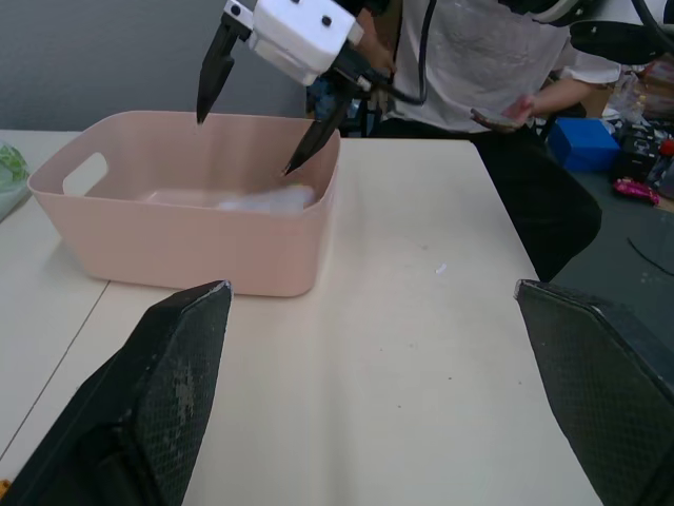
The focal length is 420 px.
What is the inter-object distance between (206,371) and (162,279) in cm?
30.1

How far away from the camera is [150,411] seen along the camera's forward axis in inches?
2.29

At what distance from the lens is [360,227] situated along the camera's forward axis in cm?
43.6

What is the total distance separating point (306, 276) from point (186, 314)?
282 millimetres

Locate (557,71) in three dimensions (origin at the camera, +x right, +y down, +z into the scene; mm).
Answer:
(509, -413, 942)

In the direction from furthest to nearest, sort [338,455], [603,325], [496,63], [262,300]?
[496,63] > [262,300] > [338,455] > [603,325]

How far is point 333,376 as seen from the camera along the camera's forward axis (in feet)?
0.99

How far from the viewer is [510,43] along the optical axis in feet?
2.87

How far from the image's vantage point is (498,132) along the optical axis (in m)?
0.95

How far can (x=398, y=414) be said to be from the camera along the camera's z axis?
0.28 m

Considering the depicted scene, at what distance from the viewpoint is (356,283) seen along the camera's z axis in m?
0.37

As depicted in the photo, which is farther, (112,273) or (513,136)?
(513,136)

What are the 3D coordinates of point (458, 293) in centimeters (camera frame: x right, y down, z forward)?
(10.8, 3.6, 36.3)

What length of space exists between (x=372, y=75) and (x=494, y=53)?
0.77 m

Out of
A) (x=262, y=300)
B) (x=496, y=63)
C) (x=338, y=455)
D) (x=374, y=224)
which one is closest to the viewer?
(x=338, y=455)

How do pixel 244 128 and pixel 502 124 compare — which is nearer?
pixel 244 128

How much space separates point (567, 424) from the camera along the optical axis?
0.260 ft

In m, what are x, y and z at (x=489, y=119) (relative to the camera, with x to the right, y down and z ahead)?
(0.347, -0.298, 0.933)

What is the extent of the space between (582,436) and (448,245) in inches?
13.85

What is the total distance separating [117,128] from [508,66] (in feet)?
2.67

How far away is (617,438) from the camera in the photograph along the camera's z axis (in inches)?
2.56
